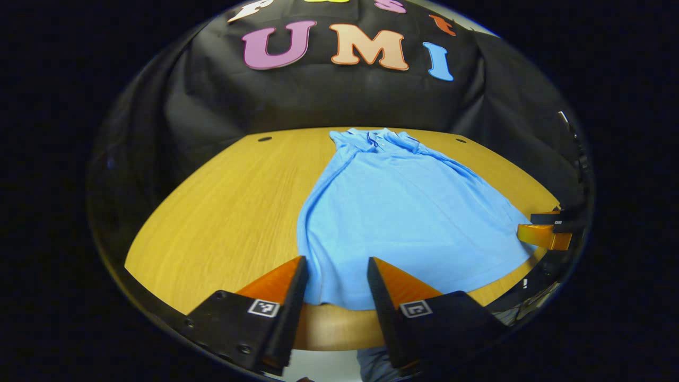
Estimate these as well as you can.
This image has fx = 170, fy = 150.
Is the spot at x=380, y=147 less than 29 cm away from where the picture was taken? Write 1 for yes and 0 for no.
0
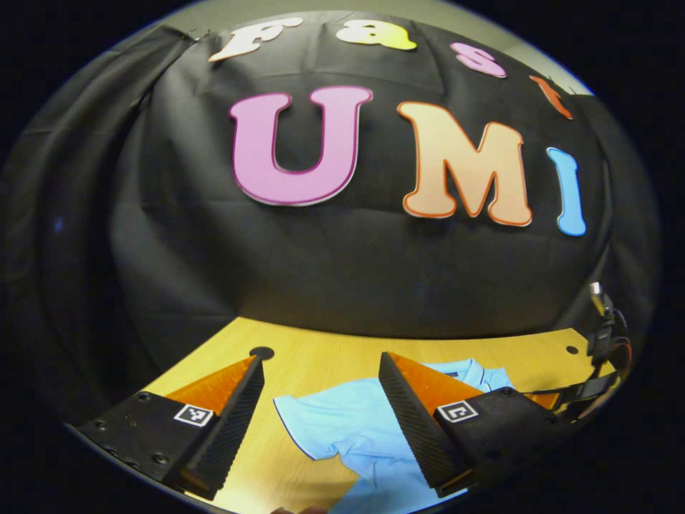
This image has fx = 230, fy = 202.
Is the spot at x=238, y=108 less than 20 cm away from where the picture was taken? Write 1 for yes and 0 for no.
0
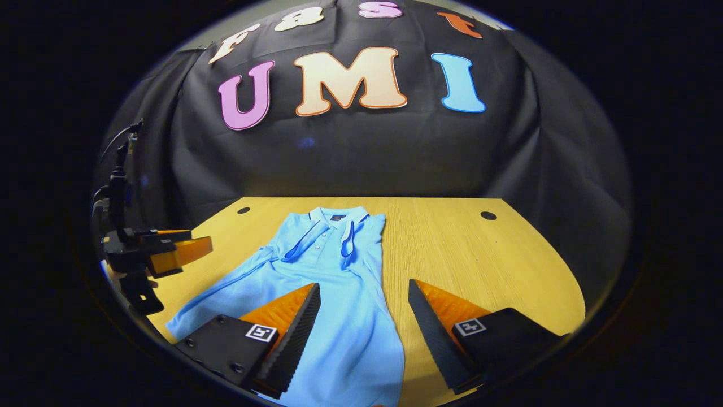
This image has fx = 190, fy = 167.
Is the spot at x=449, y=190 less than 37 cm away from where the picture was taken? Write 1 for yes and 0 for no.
0
